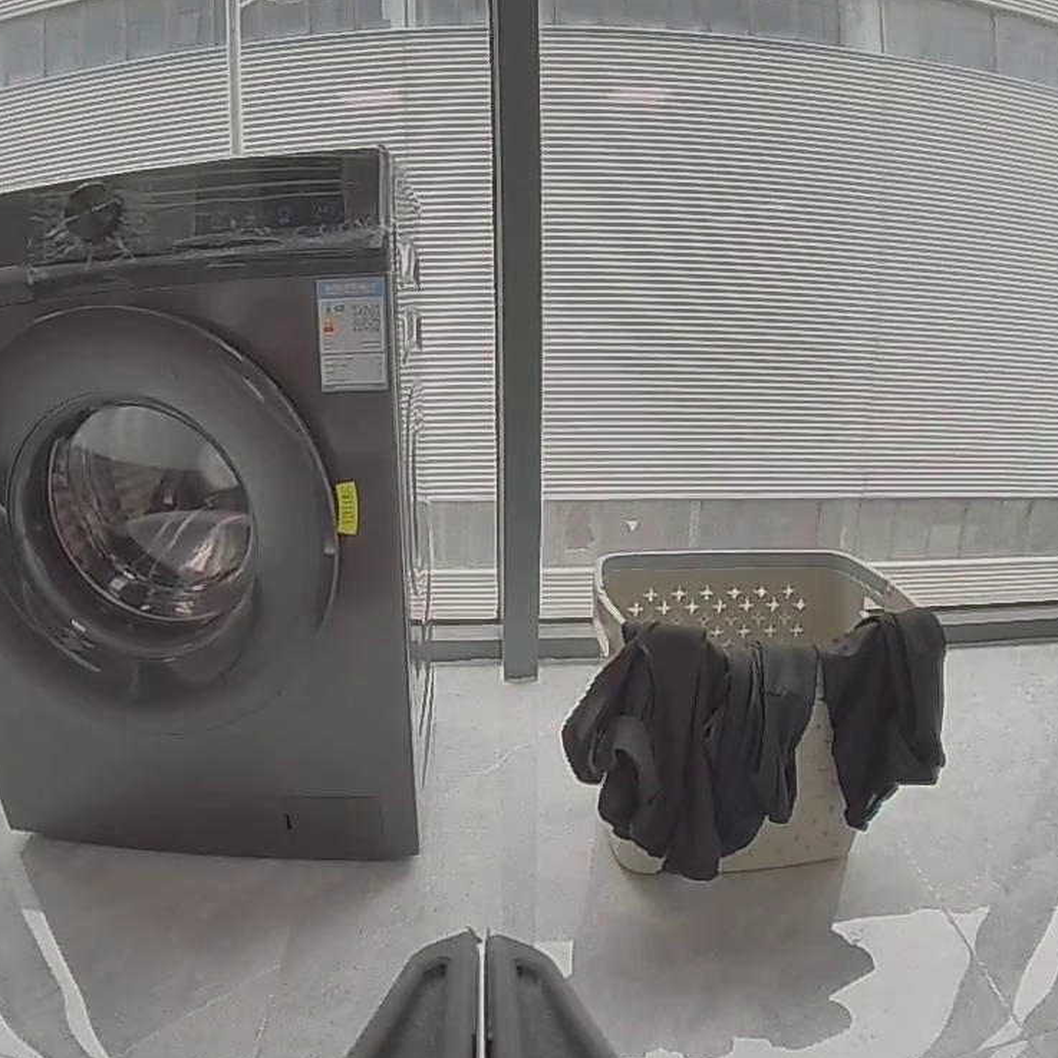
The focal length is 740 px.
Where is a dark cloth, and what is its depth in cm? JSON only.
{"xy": [636, 734], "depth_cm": 72.3}
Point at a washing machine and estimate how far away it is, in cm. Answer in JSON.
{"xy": [148, 375], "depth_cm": 71.6}
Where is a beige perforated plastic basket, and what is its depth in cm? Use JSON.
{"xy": [808, 596], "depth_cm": 99.0}
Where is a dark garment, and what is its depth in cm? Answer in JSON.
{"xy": [885, 673], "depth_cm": 73.8}
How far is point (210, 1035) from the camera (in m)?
0.659
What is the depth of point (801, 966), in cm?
71.7
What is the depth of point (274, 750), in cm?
85.1
